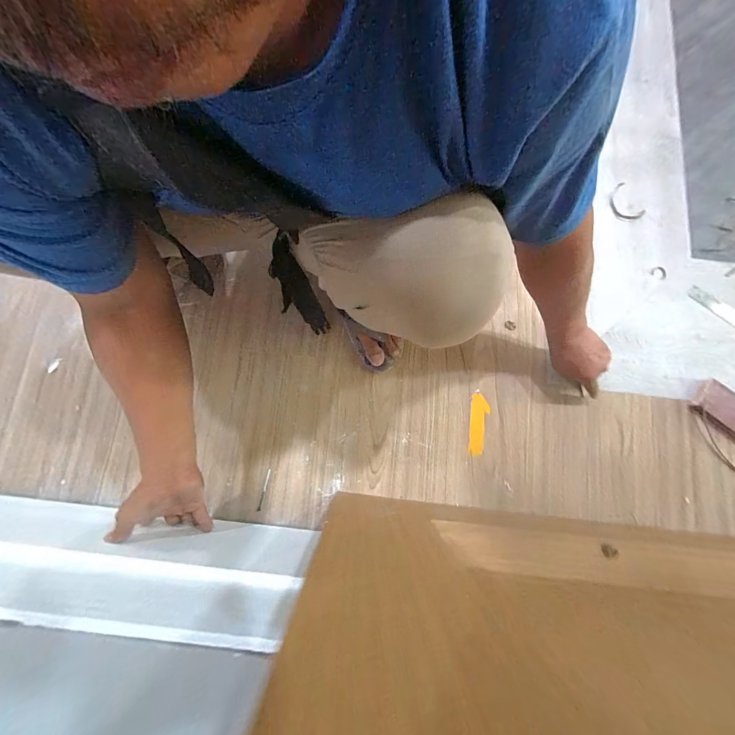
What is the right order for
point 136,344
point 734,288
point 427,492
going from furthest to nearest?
point 734,288 > point 427,492 > point 136,344

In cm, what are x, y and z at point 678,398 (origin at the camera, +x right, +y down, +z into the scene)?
(59.1, 5.9, 62.2)

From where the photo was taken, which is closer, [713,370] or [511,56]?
[511,56]

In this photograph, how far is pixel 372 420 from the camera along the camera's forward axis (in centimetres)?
61.6

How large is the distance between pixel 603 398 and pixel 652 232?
0.38 meters

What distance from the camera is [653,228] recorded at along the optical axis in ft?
2.28

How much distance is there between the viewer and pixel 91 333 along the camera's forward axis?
1.187ft

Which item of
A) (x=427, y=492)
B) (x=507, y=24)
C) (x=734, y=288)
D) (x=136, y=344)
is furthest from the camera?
(x=734, y=288)

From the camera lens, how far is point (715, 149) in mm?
771

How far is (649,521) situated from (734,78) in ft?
3.67

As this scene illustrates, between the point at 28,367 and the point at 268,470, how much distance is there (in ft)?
1.66

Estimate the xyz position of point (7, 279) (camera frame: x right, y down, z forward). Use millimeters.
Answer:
(-719, -176, 653)

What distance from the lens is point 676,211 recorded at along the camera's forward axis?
707 millimetres

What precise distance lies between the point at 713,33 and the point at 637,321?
949 mm

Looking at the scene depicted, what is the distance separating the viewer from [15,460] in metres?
0.59

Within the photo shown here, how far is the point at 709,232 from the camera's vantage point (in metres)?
0.70

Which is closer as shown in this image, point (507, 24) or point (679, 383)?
point (507, 24)

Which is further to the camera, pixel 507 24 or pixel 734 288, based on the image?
pixel 734 288

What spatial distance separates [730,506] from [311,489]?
29.91 inches

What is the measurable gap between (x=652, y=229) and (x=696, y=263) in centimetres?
11.1

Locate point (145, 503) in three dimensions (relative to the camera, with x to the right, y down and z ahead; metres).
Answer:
(-0.282, 0.173, 0.416)

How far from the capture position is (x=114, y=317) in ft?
1.18

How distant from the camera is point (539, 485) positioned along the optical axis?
600 mm
